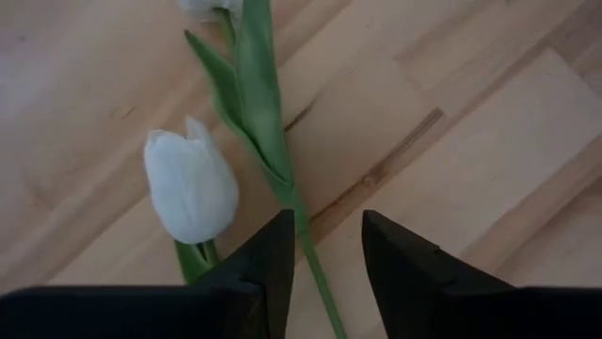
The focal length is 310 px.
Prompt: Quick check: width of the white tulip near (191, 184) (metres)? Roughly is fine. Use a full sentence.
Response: The breadth of the white tulip near (191, 184) is about 0.03 metres.

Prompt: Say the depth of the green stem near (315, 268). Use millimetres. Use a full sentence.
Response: The green stem near (315, 268) has a depth from the camera of 134 millimetres.

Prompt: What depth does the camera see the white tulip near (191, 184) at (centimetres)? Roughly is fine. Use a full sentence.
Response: The white tulip near (191, 184) sits 12 centimetres from the camera.

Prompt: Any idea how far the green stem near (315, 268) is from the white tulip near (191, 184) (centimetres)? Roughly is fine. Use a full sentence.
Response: distance from the green stem near (315, 268) to the white tulip near (191, 184) is roughly 6 centimetres

